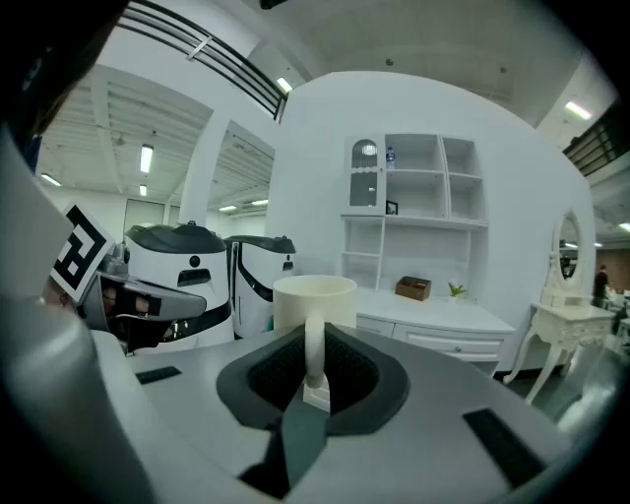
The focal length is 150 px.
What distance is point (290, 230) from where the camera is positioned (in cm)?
161.8

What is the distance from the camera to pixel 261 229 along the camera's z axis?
4.38 meters

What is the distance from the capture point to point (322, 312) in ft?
0.38

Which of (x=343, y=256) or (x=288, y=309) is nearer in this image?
(x=288, y=309)

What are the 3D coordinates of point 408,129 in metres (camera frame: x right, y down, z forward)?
(0.834, -1.114, 0.996)

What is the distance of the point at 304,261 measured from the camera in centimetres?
152.2

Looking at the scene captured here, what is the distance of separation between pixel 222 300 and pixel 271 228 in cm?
119.6

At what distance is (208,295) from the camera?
62.9 cm

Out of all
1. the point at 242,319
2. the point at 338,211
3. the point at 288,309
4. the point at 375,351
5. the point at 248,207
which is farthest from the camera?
the point at 248,207

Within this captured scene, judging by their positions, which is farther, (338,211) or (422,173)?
(338,211)

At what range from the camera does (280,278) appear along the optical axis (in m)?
1.15

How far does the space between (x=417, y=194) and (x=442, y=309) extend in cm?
84.1

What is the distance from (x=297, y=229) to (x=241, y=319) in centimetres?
100.9

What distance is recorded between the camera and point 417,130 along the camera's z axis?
3.130 feet

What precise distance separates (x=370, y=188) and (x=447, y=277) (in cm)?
87.3

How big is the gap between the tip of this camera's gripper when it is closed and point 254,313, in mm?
1098

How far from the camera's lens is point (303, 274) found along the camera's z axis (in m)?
1.52

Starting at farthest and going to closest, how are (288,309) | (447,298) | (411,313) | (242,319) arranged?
(242,319)
(447,298)
(411,313)
(288,309)

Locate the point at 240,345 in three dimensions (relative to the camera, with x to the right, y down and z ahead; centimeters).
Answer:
(-4.2, 5.2, 6.9)

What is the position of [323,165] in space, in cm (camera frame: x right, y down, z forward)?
(7.5, -89.7, 142.5)

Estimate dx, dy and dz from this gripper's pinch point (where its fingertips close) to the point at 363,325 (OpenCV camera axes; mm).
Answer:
(212, 265, 482)

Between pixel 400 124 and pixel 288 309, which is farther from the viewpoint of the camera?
pixel 400 124

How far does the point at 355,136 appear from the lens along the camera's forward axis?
941 millimetres

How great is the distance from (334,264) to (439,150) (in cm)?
122.9

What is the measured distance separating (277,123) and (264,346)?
253.6cm

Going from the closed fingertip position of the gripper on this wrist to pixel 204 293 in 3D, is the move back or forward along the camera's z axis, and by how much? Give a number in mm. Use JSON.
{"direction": "forward", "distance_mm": 506}

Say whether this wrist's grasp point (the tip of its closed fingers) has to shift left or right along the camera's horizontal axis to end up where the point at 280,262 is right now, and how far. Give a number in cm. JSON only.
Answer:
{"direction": "left", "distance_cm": 27.5}
